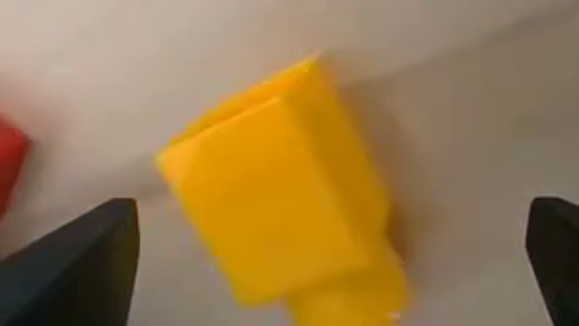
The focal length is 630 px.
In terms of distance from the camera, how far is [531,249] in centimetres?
10.7

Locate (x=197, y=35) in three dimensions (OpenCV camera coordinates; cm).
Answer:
(-2.1, -2.9, 14.3)

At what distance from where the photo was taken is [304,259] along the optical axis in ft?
0.402

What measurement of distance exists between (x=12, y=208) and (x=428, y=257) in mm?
118

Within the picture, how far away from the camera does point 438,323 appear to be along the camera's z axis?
0.513 ft

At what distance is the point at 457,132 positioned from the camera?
13.6 cm

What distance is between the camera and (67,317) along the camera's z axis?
82 millimetres

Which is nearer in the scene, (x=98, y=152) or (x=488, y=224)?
(x=488, y=224)

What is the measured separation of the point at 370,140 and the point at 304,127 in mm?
32

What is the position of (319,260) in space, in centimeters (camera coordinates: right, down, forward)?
(0.6, 1.8, 12.2)

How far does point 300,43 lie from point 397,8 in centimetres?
2.2

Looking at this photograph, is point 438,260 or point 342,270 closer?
point 342,270

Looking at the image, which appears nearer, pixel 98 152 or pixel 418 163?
pixel 418 163

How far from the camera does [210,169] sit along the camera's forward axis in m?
0.120

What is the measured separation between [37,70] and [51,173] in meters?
0.030

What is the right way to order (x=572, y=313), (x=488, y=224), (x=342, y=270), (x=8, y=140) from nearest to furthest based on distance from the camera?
(x=572, y=313) < (x=342, y=270) < (x=488, y=224) < (x=8, y=140)

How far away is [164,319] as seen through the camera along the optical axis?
18.2 cm

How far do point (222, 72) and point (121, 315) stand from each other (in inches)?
2.50

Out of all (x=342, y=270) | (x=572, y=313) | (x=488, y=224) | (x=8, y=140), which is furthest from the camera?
(x=8, y=140)

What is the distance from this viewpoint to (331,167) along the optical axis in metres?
0.119

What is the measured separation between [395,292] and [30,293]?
0.080 meters

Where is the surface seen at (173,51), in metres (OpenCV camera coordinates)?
(-0.027, -0.027, 0.147)

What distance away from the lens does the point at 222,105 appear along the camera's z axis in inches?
5.66
